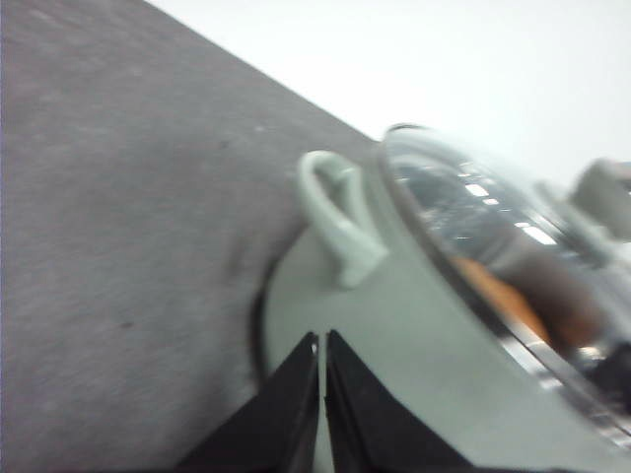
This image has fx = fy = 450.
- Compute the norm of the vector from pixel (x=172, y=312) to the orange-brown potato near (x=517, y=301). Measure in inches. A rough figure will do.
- Approximately 8 inches.
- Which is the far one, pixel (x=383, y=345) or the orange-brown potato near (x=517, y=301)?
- The orange-brown potato near (x=517, y=301) sits farther back.
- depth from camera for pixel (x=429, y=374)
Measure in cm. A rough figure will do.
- Its depth is about 17 centimetres.
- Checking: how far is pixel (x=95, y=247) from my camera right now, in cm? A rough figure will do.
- Somewhere near 27 centimetres.
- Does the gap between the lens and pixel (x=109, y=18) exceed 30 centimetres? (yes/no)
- Yes.
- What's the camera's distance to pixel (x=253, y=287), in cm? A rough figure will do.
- 32 centimetres from the camera.
